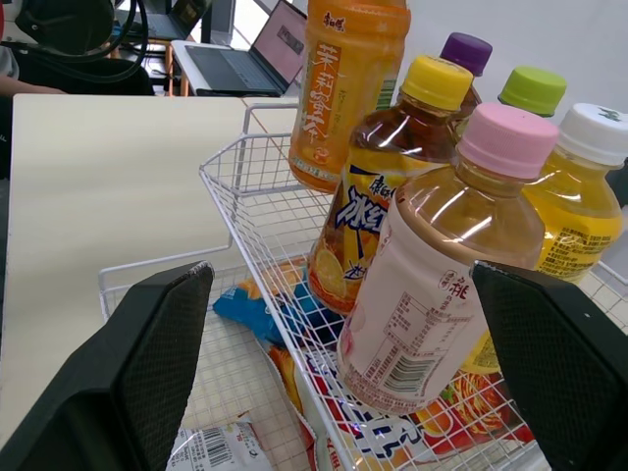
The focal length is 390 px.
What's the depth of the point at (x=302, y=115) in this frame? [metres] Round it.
Estimated at 0.25 m.

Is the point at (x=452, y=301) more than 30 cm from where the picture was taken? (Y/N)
N.

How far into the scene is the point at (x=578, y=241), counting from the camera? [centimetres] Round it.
Roughly 17 cm.

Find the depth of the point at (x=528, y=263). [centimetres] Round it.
Around 15 cm.

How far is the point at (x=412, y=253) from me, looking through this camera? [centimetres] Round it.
Roughly 15 cm.

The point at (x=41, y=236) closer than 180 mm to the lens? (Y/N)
N.

